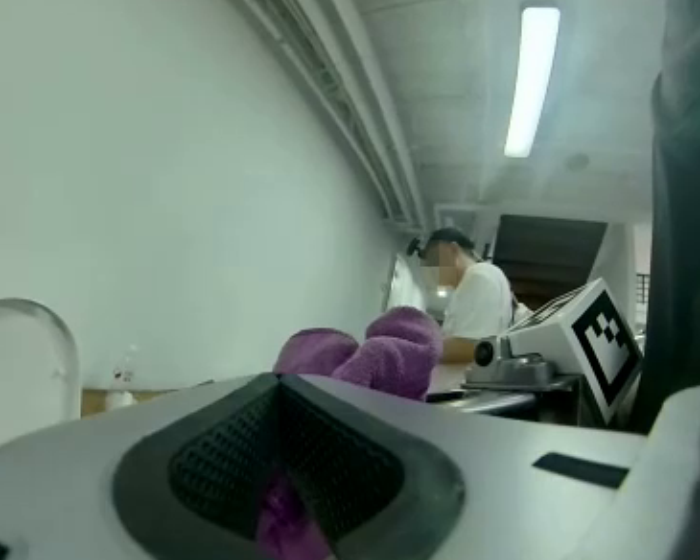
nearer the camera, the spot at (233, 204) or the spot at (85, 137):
the spot at (85, 137)
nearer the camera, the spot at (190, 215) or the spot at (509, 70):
the spot at (190, 215)
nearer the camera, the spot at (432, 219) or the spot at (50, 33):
the spot at (50, 33)
